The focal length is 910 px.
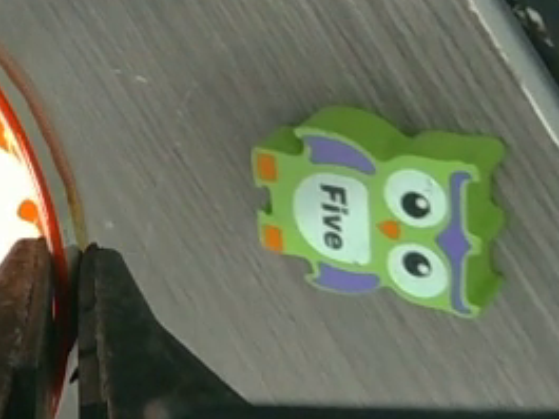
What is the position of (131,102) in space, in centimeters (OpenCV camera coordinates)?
(-5.3, -3.9, 32.6)

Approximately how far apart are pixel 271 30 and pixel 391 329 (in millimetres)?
105

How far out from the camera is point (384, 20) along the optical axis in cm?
26.2

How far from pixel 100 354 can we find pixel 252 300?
0.822 feet

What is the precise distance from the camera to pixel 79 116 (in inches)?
13.50

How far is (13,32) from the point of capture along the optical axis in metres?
0.34

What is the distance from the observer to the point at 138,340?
0.09 meters

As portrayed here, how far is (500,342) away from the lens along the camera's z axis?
293 mm

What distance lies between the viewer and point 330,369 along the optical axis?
334 mm

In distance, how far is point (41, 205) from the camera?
0.431 feet

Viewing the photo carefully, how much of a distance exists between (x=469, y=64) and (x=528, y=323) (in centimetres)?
7.9

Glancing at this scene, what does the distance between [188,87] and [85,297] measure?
0.21 metres

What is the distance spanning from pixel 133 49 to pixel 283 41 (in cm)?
6.0

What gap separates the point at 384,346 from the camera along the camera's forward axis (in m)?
0.32

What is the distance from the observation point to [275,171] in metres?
0.28

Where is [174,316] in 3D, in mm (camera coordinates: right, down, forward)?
(-42, 43, 366)

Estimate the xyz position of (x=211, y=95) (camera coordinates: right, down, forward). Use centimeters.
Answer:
(-2.3, -3.8, 30.6)
